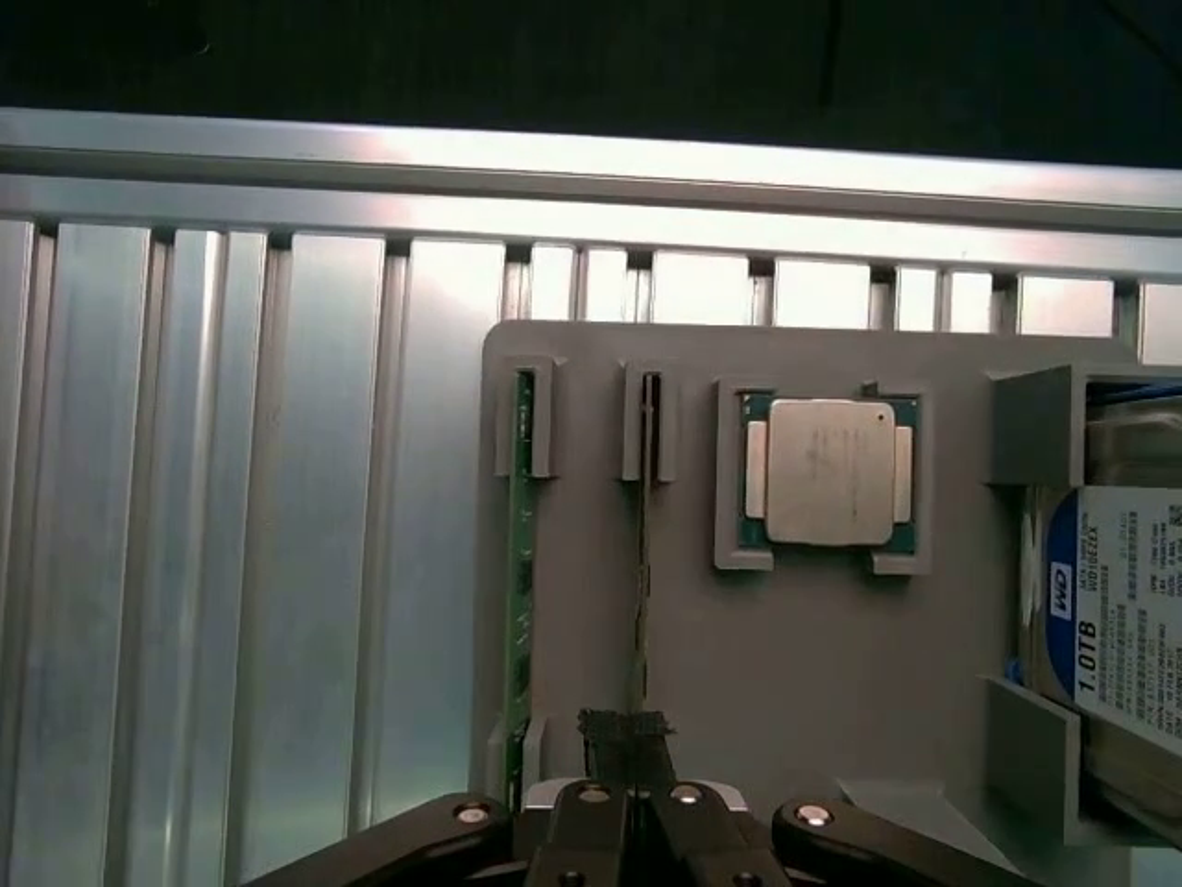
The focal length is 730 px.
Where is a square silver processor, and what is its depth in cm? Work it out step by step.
Position in the image: (832, 448)
Opposite edges: (829, 546), (833, 401)
Apparent size = √((833 − 829)² + (546 − 401)²) = 145 px
Actual size ≈ 4.2 cm
Distance from the camera = focal length × actual size ÷ apparent size = 730 × 4.2 ÷ 145 = 21.1 cm
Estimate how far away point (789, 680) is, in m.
0.226
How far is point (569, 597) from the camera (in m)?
0.227
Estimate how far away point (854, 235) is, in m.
0.238
